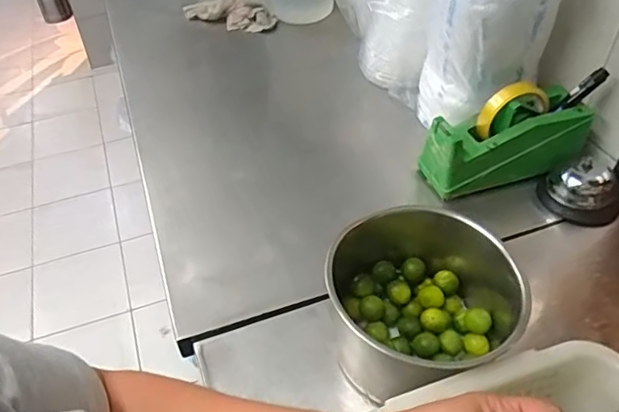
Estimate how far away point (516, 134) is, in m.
0.658
